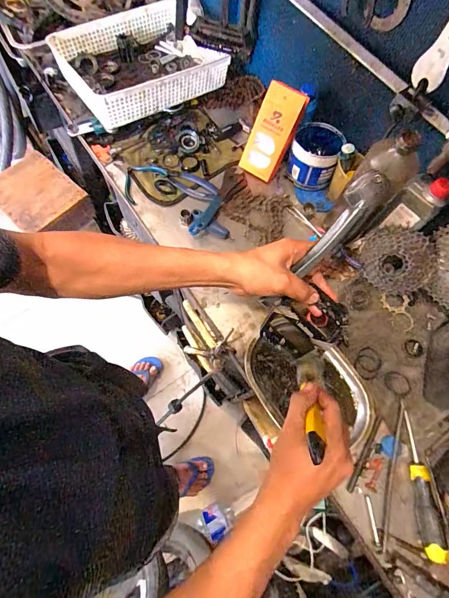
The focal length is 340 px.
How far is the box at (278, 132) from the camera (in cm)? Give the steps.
Edges: (291, 87), (252, 176)
Real span ~ 19.6 cm
Apparent span = sqrt((291 - 252)**2 + (176 - 87)**2) = 97 px
Depth = focal length * real span / apparent span = 340 * 19.6 / 97 = 68.7 cm
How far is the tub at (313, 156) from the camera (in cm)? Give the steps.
Edges: (326, 123), (301, 189)
Real span ~ 14.6 cm
Apparent span = sqrt((326 - 301)**2 + (189 - 123)**2) = 71 px
Depth = focal length * real span / apparent span = 340 * 14.6 / 71 = 69.9 cm
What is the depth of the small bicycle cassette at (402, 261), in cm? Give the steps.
Edges: (357, 258), (436, 258)
Real span ~ 14.1 cm
Apparent span = 436 - 357 = 79 px
Depth = focal length * real span / apparent span = 340 * 14.1 / 79 = 60.7 cm
